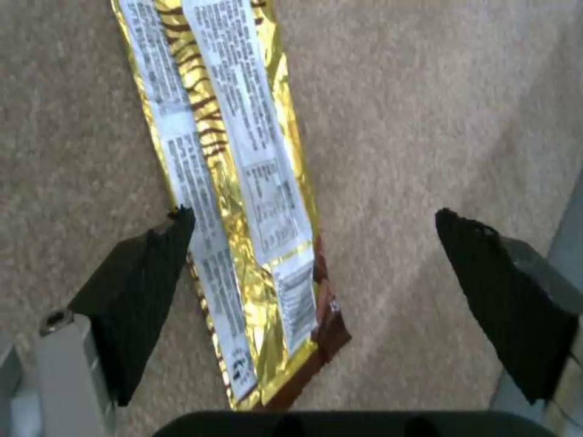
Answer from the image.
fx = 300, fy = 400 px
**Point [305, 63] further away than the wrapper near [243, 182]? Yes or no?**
yes

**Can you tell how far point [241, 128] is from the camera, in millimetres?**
about 150 millimetres

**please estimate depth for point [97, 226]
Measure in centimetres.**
about 12.4 centimetres

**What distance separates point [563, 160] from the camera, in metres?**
about 0.355 metres

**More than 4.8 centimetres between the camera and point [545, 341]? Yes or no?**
yes

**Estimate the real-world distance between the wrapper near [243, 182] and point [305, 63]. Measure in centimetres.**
about 7.0 centimetres

